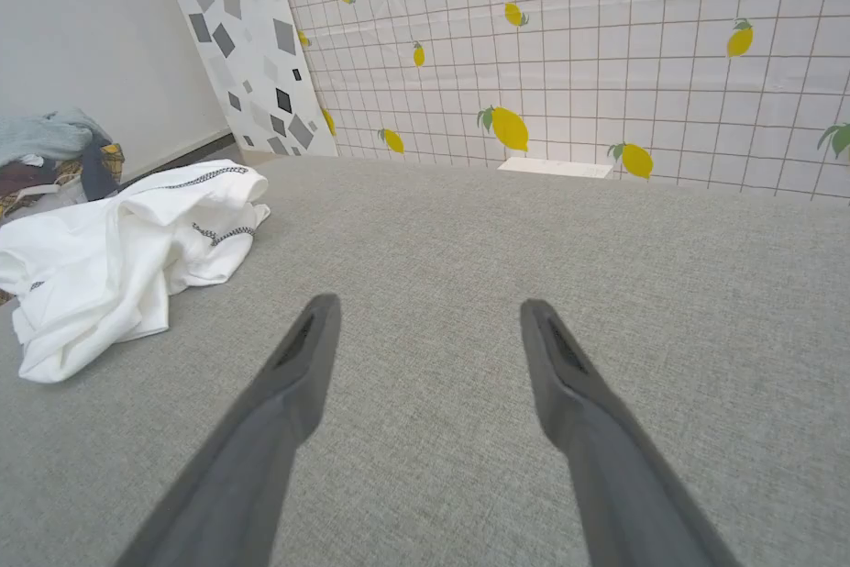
The span of the garment at pixel <93, 261> from edge to edge is 4 in.
Taking its longest dimension, the garment at pixel <93, 261> measures about 7 in.
